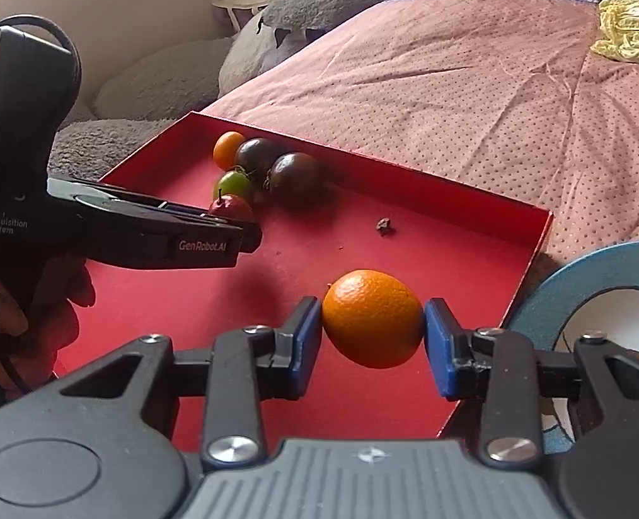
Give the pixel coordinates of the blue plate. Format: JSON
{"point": [614, 283]}
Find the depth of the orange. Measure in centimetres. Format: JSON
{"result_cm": 13.0}
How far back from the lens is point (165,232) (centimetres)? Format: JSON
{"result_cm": 18.1}
